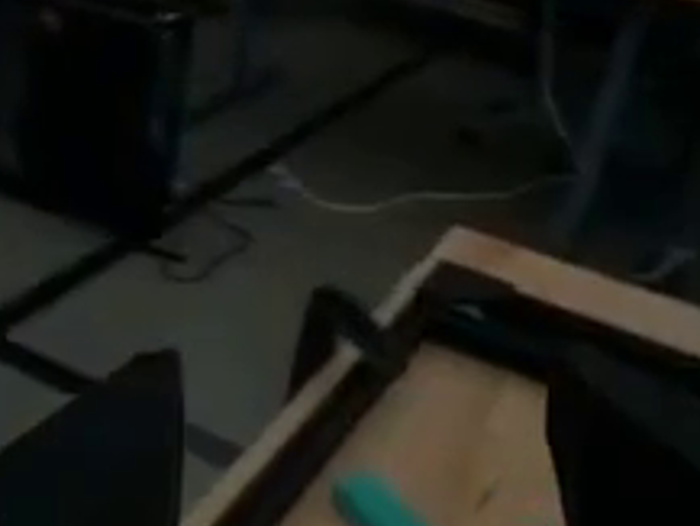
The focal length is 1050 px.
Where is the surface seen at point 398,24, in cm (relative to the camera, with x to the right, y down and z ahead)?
(20.6, -103.8, 451.8)

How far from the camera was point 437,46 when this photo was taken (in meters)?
4.355

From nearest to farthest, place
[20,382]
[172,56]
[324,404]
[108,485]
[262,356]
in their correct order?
[108,485]
[324,404]
[20,382]
[262,356]
[172,56]

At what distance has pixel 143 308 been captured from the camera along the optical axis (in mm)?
2261

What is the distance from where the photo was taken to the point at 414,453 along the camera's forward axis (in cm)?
60.9

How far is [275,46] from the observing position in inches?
159.72

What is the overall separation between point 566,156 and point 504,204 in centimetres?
51.1

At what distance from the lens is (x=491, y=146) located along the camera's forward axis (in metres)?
3.502

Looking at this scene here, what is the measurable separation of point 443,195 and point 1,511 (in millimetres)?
3032

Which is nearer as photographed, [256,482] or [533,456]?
[256,482]

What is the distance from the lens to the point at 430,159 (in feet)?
10.904

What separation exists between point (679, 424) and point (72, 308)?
2.213 metres

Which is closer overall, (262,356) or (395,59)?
(262,356)

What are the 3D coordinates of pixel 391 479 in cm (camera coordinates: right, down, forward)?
(2.2, 11.8, 58.5)

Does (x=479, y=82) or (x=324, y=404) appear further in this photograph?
(x=479, y=82)

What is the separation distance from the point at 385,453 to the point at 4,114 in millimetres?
2191

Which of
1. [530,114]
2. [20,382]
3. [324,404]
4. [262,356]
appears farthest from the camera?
[530,114]

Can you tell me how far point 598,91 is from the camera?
298.9cm

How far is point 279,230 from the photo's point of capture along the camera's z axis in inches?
106.77

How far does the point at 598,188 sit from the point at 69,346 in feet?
5.792

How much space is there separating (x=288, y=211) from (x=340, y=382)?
7.230ft

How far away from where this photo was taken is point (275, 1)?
456.0 cm

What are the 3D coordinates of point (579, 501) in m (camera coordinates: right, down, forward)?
(0.021, 0.022, 0.100)
